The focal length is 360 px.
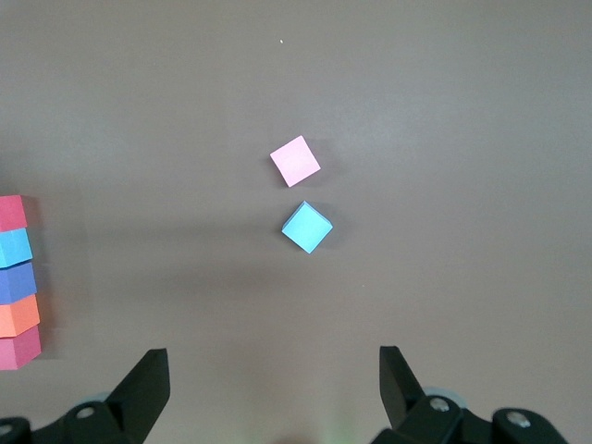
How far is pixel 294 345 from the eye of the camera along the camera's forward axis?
2.240 ft

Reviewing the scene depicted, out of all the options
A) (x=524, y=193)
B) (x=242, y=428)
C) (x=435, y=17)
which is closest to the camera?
(x=435, y=17)

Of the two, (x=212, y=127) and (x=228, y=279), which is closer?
(x=212, y=127)

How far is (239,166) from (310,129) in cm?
14.1

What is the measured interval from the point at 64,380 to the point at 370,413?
2.004ft

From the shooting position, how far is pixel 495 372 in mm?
682

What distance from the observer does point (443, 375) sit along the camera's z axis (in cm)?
68.6

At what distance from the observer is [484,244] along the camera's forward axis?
25.35 inches

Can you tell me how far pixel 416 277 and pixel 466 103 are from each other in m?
0.32

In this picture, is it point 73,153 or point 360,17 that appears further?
point 73,153

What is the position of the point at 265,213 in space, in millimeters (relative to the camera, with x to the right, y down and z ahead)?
(-60, -18, 645)

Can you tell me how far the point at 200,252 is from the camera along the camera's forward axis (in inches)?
25.91

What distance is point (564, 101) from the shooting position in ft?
1.98

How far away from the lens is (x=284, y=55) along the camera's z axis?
0.60 meters

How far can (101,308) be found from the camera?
678 millimetres

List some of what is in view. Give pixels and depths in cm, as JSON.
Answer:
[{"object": "light blue block", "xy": [305, 227], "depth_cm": 58.9}, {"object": "loose pink block", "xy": [296, 160], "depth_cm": 57.2}]

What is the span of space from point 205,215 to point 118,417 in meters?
0.55

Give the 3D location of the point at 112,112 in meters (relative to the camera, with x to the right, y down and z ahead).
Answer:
(-0.325, -0.194, 0.621)
